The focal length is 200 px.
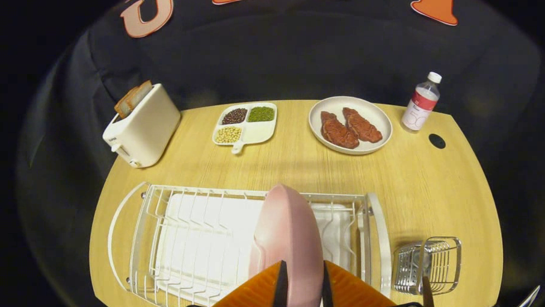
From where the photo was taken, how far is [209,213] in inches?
12.96

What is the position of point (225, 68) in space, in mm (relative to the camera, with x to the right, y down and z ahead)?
(-150, -300, 538)

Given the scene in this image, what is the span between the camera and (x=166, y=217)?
338 mm

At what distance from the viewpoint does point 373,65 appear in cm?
43.4

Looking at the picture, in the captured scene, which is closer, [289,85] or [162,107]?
[162,107]

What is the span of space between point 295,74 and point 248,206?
42.7 cm

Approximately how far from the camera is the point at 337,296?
0.072m

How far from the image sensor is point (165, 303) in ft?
0.733

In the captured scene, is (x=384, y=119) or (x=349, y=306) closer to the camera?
(x=349, y=306)

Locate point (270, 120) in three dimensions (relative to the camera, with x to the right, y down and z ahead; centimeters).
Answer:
(-0.5, -9.2, 47.4)

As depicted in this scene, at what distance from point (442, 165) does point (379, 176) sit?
17.9 centimetres

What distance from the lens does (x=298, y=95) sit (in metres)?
0.581

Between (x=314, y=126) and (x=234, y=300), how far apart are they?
0.411 m

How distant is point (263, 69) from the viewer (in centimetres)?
52.7

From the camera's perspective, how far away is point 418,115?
0.351 meters

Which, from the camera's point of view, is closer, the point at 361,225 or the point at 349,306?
the point at 349,306

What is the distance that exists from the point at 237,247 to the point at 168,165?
0.961 ft
